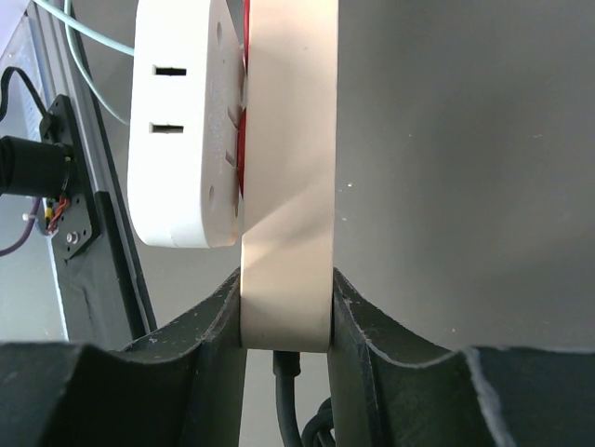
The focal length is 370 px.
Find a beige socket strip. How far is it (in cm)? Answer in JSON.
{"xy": [285, 293], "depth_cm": 11.5}
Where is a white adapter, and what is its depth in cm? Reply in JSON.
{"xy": [189, 64], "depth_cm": 8.9}
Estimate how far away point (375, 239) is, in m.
0.214
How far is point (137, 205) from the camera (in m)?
0.089
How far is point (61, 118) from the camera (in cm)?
43.7
